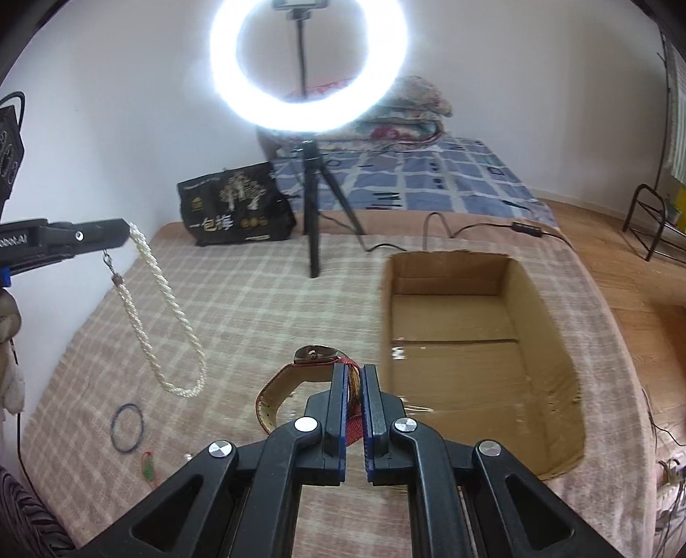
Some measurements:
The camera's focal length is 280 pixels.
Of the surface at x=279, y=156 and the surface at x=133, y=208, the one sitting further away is the surface at x=279, y=156.
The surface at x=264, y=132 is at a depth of 103.0 cm.
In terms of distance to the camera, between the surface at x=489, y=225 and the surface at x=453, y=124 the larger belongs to the surface at x=453, y=124.
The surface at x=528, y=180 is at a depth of 132.3 cm.
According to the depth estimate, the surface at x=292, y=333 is 32.7 cm from the camera.
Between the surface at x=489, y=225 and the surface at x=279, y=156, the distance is 96.0 cm.
